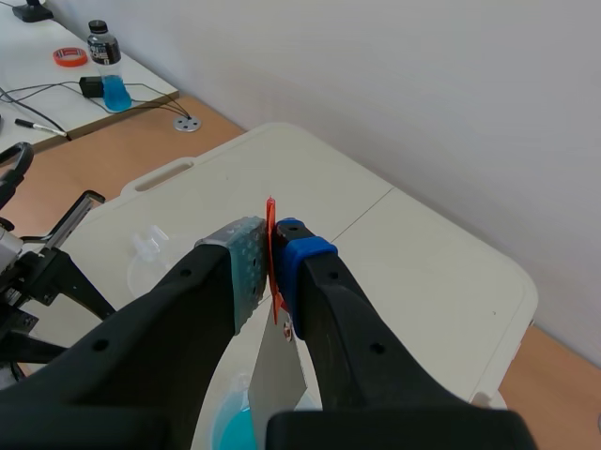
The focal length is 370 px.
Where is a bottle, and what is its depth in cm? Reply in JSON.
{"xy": [105, 52], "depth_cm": 88.7}
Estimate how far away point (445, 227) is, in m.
0.584
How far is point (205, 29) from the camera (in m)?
0.913
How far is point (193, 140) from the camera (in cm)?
98.5
